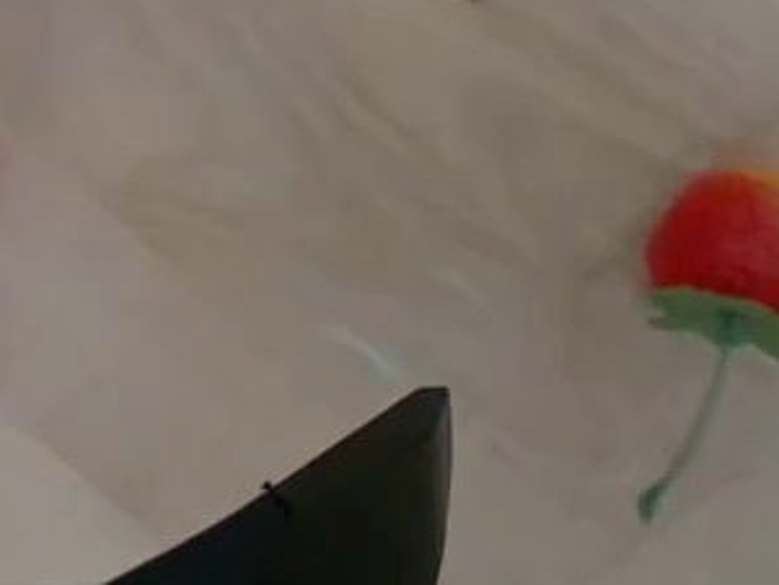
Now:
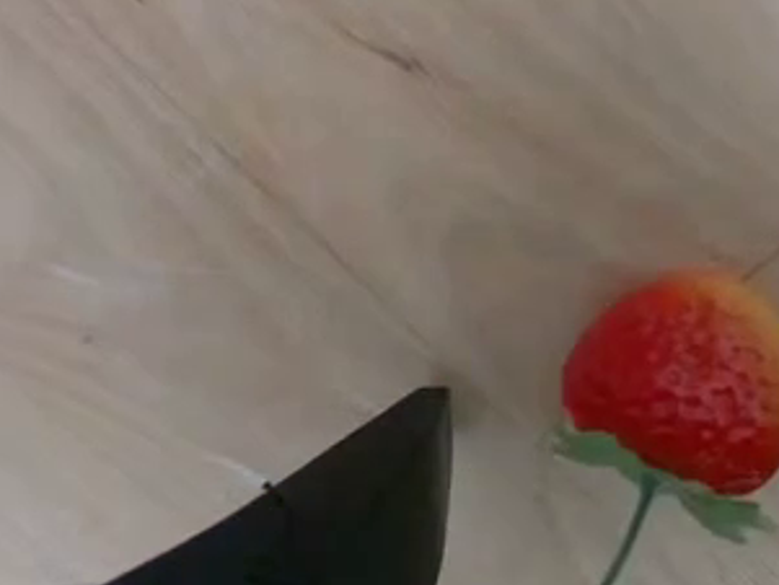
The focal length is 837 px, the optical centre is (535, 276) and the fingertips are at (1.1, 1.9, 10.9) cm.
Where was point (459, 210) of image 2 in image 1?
[511, 109]
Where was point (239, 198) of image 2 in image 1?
[343, 106]
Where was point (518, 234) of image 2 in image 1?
[557, 126]
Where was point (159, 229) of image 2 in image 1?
[283, 132]
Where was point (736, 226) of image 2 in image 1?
[723, 115]
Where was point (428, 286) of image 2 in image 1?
[487, 170]
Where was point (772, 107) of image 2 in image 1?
[748, 25]
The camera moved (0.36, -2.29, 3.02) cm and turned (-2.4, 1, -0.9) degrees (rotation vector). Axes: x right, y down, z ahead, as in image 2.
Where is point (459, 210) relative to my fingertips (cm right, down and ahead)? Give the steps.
Same point in image 1: (511, 109)
Lens distortion: small
With the camera's turn undone = (511, 109) rotated by (2.4, -1, 0.9) degrees = (499, 72)
Parallax in y = 72 − 210 = -138 px
Pixels from centre = 72 − 276 = -204 px
Depth = (focal length × move down − pixels from centre × move ahead) / parallax = (837 × (-2.29) − (-204) × 3.02) / (-138) = (-1916.73 − (-616.08)) / (-138) = -1300.65 / (-138) = 9.4 cm
Right of the camera = (x − centre x) × depth / focal length = (459 − 535) × 9.4 / 837 = -0.9 cm
Down from the camera = (y − centre y) × depth / focal length = (210 − 276) × 9.4 / 837 = -0.7 cm
From the fingertips = (right, down, depth) − fingertips = (-0.9, -0.7, 9.4) − (1.1, 1.9, 10.9) = (-2.0, -2.6, -1.5) cm
If I closed now, would that point be between the fingertips? no
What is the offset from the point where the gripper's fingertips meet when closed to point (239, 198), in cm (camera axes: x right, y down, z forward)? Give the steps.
Same point in image 1: (343, 106)
Lens distortion: small
With the camera's turn undone = (343, 106) rotated by (2.4, -1, 0.9) degrees = (329, 65)
Parallax in y = 65 − 198 = -133 px
Pixels from centre = 65 − 276 = -211 px
Depth = (focal length × move down − pixels from centre × move ahead) / parallax = (837 × (-2.29) − (-211) × 3.02) / (-133) = (-1916.73 − (-637.22)) / (-133) = -1279.51 / (-133) = 9.6 cm
Right of the camera = (x − centre x) × depth / focal length = (239 − 535) × 9.6 / 837 = -3.4 cm
Down from the camera = (y − centre y) × depth / focal length = (198 − 276) × 9.6 / 837 = -0.9 cm
From the fingertips = (right, down, depth) − fingertips = (-3.4, -0.9, 9.6) − (1.1, 1.9, 10.9) = (-4.5, -2.8, -1.3) cm
If I closed now, would that point be between the fingertips? no
